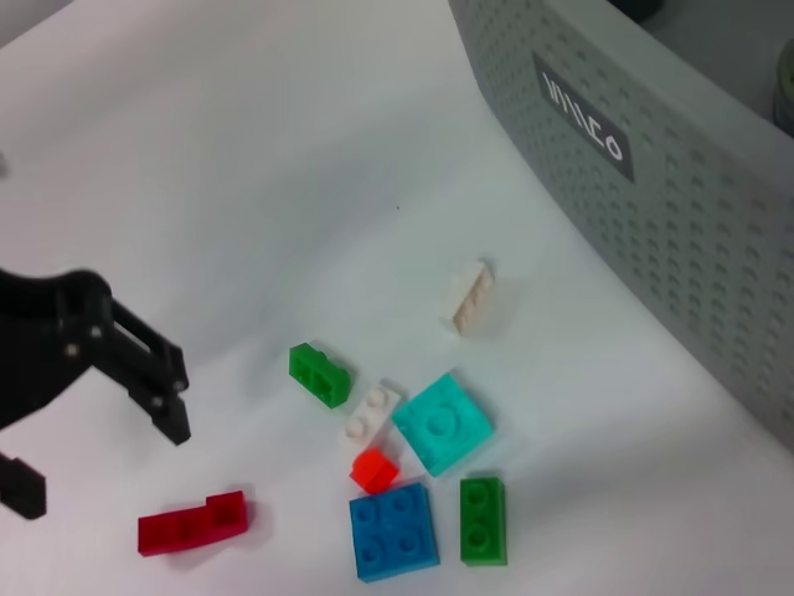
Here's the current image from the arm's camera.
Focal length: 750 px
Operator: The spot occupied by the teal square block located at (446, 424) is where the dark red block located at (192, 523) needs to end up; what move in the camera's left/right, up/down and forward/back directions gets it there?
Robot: 10.8 cm right, 4.5 cm up and 1.4 cm back
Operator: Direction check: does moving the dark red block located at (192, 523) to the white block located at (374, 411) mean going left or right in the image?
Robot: right
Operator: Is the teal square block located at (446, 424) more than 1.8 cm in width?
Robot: yes
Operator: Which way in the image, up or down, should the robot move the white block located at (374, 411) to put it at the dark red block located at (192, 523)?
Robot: down
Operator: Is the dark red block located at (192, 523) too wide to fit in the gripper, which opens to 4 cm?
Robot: no
